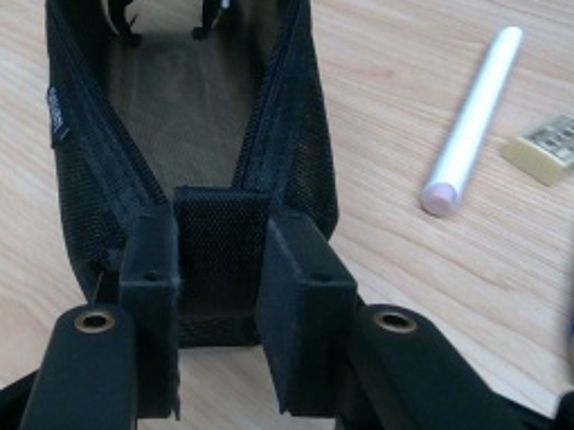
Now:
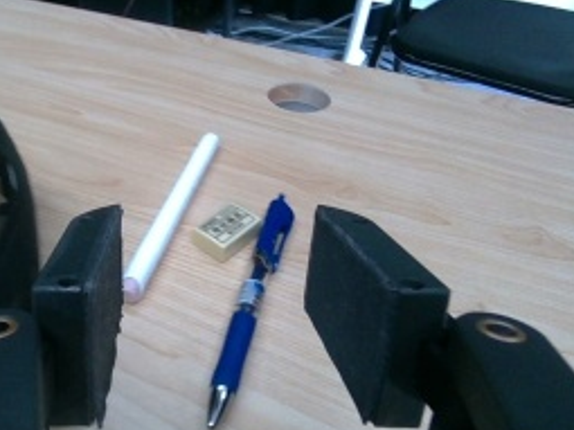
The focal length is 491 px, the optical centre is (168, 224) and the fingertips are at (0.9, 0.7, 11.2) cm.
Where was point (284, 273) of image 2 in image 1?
out of view
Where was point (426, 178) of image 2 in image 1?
out of view
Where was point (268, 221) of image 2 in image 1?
out of view
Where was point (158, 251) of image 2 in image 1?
[472, 158]
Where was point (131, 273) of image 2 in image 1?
[443, 179]
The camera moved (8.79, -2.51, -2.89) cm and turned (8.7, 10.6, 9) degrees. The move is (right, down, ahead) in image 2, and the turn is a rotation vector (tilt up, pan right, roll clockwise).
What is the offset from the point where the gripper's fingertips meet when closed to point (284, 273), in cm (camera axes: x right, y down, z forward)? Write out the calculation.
In image 1: out of view, so can't triangulate
Estimated depth: about 25.4 cm
Right of the camera = (x - centre x) * depth / focal length = (284 - 168) * 25.4 / 491 = 6.0 cm
Down from the camera = (y - centre y) * depth / focal length = (273 - 224) * 25.4 / 491 = 2.5 cm
Offset = (right, down, depth) - fingertips = (6.0, 2.5, 25.4) - (0.9, 0.7, 11.2) = (5.1, 1.8, 14.2) cm
If I closed now, would that point be between the fingertips? no
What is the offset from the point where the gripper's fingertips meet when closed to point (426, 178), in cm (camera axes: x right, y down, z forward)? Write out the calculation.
In image 1: out of view, so can't triangulate
Estimated depth: about 31.3 cm
Right of the camera: about 16.6 cm
Down from the camera: about -2.9 cm
Offset = (right, down, depth) - fingertips = (16.6, -2.9, 31.3) - (0.9, 0.7, 11.2) = (15.7, -3.6, 20.1) cm
If I closed now, would that point be between the fingertips? no
